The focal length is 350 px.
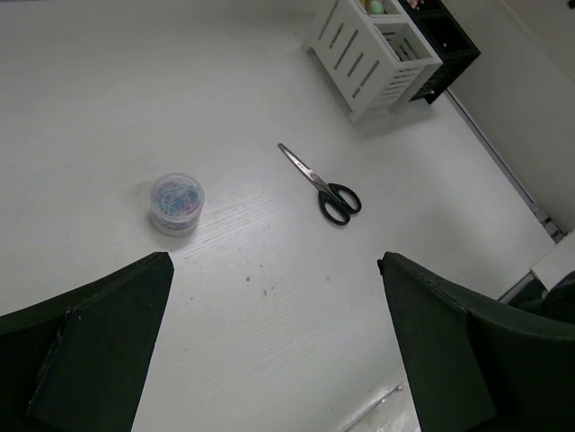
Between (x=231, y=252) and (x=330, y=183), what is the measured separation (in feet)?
0.629

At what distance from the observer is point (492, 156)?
72.9 centimetres

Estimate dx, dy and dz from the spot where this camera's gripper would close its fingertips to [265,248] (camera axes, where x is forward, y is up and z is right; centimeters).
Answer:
(30.8, -2.0, -2.6)

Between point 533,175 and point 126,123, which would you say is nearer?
point 126,123

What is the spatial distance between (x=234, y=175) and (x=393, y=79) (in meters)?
0.280

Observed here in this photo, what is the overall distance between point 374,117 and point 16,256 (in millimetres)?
558

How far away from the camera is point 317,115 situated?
58.5 centimetres

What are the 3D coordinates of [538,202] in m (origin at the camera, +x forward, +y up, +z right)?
(0.728, 0.040, 0.520)

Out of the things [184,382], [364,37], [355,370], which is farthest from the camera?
[364,37]

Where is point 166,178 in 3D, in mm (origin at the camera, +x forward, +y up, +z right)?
(399, 48, -140)

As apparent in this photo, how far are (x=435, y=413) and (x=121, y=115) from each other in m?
0.492

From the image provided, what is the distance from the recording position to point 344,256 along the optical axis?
0.492 meters

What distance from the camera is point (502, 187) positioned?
0.675 metres

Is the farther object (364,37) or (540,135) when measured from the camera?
(540,135)

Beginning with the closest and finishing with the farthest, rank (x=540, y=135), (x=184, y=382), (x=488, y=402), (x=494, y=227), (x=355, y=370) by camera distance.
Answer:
(x=488, y=402) < (x=184, y=382) < (x=355, y=370) < (x=494, y=227) < (x=540, y=135)

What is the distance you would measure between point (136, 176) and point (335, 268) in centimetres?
28.4

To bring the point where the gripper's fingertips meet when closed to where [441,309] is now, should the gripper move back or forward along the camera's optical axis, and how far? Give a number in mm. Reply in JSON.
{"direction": "back", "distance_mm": 56}

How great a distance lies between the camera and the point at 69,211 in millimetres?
394

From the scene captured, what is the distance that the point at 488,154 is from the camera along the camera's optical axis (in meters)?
0.702

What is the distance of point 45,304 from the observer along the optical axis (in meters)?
0.090

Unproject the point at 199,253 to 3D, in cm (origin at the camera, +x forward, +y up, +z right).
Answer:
(42.6, -3.9, -11.0)

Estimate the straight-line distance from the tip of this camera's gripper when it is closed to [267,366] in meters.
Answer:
0.292

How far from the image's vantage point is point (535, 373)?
0.190 ft

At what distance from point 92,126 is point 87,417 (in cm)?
44.3

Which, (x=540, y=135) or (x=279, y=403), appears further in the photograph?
(x=540, y=135)

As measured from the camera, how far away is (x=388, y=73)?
50.9cm

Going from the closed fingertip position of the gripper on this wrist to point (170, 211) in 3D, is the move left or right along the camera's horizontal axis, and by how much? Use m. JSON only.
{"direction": "left", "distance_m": 0.127}
